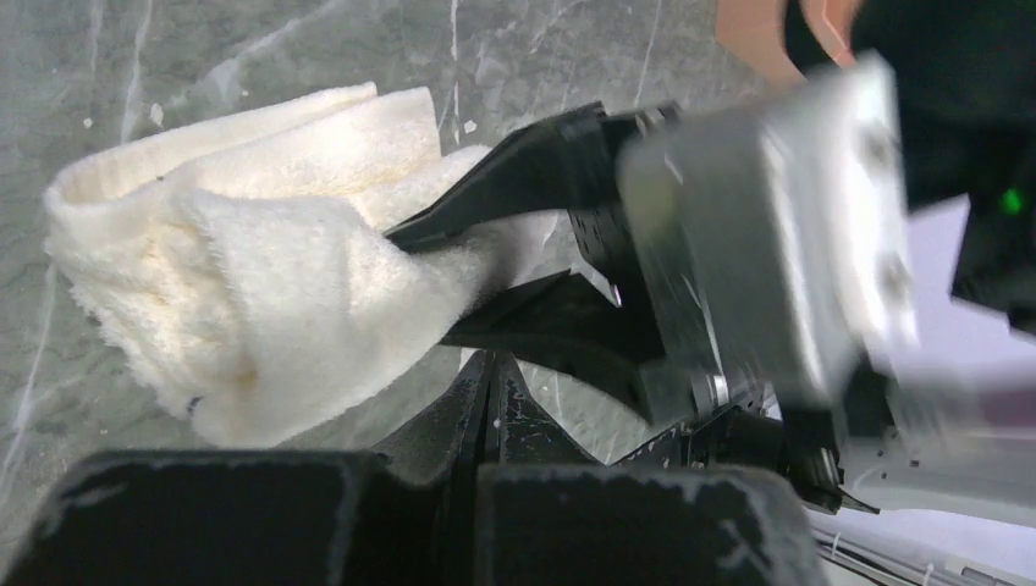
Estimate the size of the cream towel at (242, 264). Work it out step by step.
Real size ≈ 13.9 cm
Edges: (126, 356), (432, 115)
Size in the image = √((432 − 126)² + (356 − 115)²) = 390 px
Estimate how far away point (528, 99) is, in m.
0.312
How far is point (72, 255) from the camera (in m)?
0.154
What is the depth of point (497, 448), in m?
0.078
